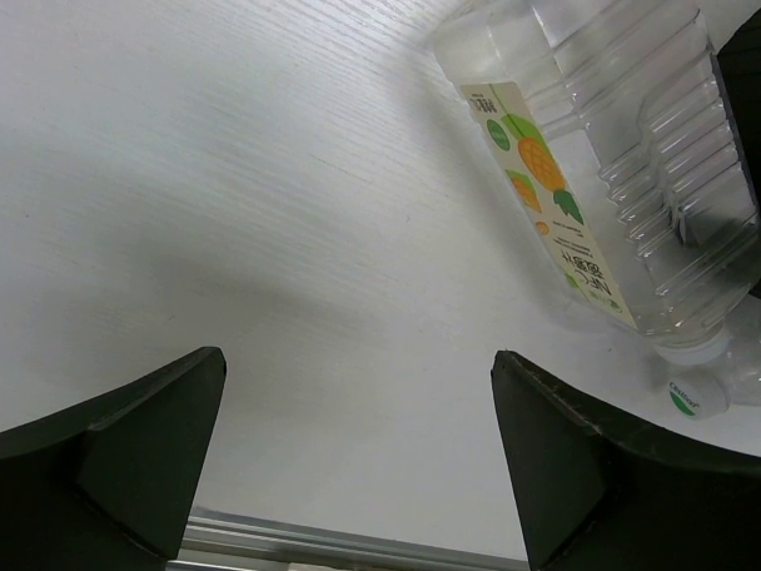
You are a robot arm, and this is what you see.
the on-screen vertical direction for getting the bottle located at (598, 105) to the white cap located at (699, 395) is down
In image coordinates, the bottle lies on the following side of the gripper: right.
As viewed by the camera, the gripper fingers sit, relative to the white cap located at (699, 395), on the left.
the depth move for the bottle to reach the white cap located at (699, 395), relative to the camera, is farther
